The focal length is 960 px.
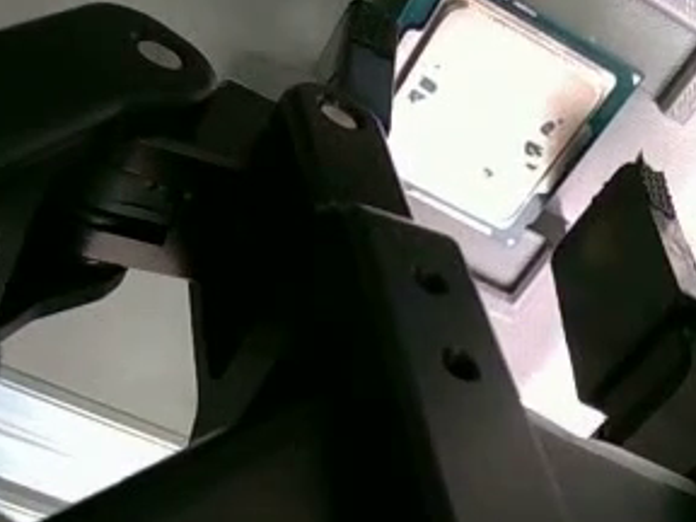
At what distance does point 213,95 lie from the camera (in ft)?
0.397

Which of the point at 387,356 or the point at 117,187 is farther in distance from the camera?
the point at 117,187

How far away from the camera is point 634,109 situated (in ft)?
0.537

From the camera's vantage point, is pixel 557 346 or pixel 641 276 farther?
pixel 557 346

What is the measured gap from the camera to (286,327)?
10.1 cm

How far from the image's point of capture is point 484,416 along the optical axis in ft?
0.261

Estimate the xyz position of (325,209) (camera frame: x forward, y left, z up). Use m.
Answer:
(0.099, 0.002, 0.005)

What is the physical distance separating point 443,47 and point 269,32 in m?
0.031

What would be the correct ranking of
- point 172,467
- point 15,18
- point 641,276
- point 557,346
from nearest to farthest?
point 172,467 → point 641,276 → point 15,18 → point 557,346

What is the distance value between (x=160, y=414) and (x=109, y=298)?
32mm

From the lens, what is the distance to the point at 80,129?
0.095 m

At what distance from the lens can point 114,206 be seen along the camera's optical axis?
0.108m

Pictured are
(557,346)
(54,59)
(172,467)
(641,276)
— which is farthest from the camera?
(557,346)

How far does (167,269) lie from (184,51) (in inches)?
1.01

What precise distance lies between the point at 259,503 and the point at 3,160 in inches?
1.51

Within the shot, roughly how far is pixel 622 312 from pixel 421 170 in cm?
4.0

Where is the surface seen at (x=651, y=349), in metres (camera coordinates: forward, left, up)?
(0.132, -0.043, -0.012)

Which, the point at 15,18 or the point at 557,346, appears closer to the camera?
the point at 15,18

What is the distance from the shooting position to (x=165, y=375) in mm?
205

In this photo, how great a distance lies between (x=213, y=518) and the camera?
0.069m

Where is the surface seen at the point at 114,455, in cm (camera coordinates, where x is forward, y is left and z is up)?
(23.0, 5.5, -4.6)

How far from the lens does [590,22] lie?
14.6 cm
